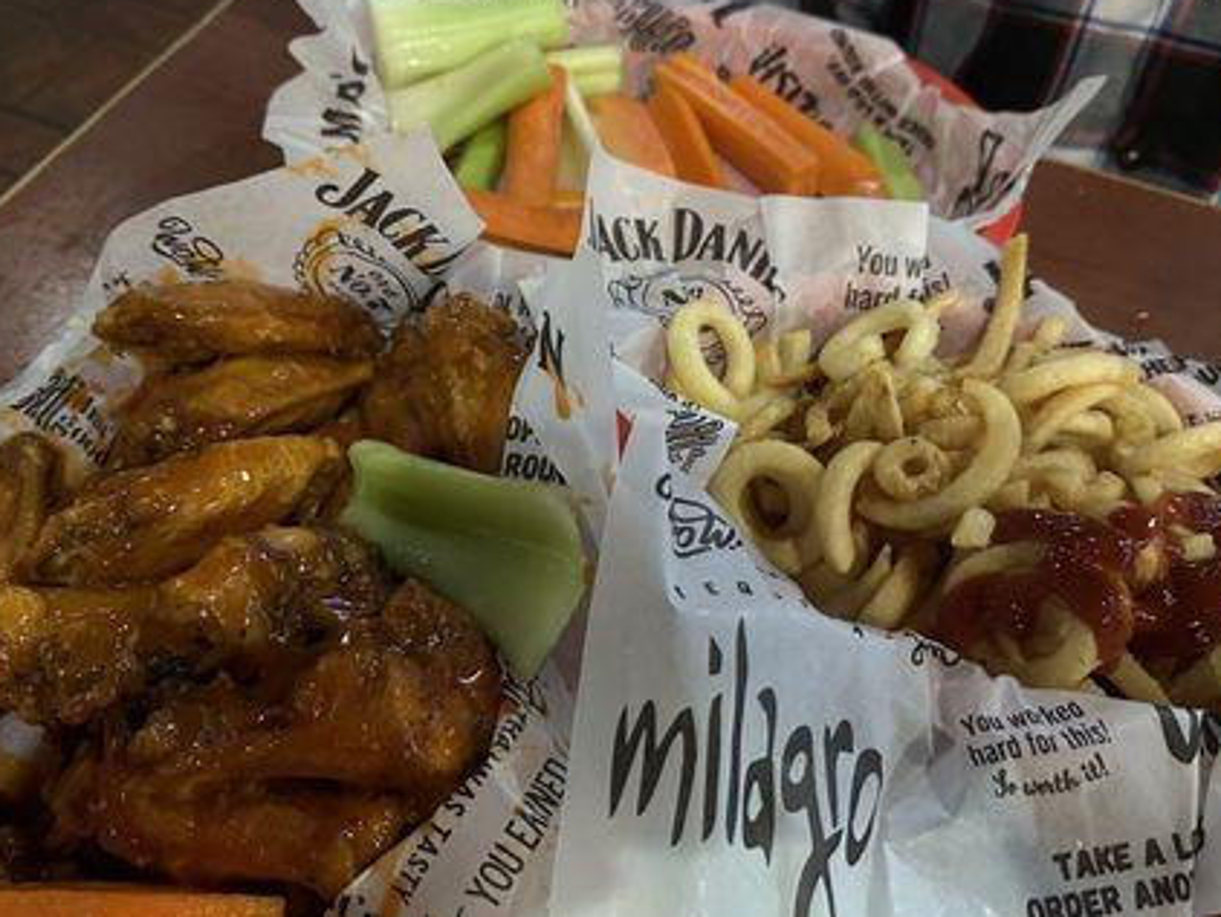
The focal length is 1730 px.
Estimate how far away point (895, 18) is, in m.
0.69
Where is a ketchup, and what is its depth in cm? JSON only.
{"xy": [1132, 579], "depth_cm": 39.5}
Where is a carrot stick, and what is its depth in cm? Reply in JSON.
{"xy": [820, 143], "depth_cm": 58.7}
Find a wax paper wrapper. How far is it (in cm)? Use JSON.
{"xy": [733, 44], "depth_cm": 61.9}
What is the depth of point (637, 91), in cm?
63.2
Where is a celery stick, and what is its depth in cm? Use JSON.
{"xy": [475, 545], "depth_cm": 40.0}
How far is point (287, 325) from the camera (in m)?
0.44
